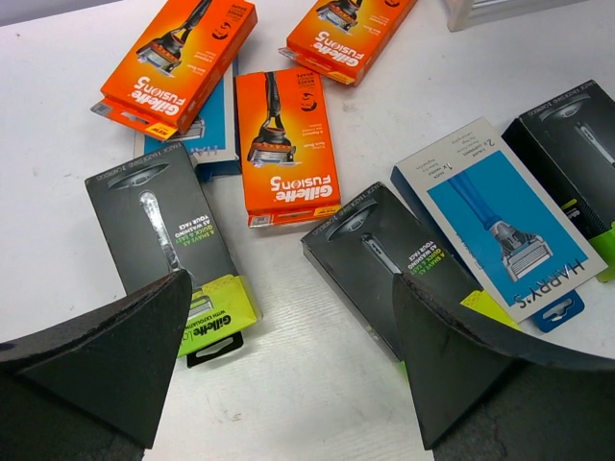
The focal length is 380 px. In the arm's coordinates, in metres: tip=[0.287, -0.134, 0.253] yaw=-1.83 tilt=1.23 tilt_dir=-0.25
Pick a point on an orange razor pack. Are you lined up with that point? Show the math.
Orange razor pack: at (340, 37)
Where the gripper would land if lowered straight down: (311, 334)
Offset right in the picture ≈ 0.035 m
Offset up in the picture ≈ 0.340 m
Picture right, in the arm's axes = (cos(yaw), sin(yaw)) = (cos(-1.83), sin(-1.83)) = (-0.256, -0.967)
Picture up, in the arm's axes = (-sin(yaw), cos(yaw)) = (0.967, -0.256)
Move = offset right × picture right + offset up × picture up = 0.035 × (-0.256, -0.967) + 0.340 × (0.967, -0.256) = (0.320, -0.121) m
Goal = tip + move = (0.287, -0.134) + (0.320, -0.121) = (0.607, -0.255) m
Length of the move = √(0.320² + (-0.121)²) = 0.342 m
Lined up (within 0.02 m)? 0.342 ≥ 0.02, so no
